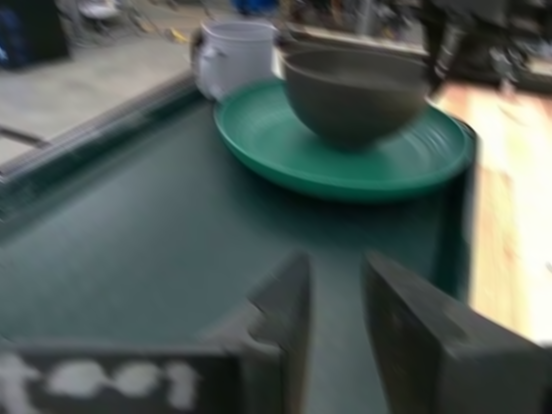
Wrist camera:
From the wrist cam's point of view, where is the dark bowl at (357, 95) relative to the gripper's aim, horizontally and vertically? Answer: right: 0.031 m and up: 0.028 m
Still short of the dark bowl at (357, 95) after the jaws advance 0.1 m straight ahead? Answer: yes
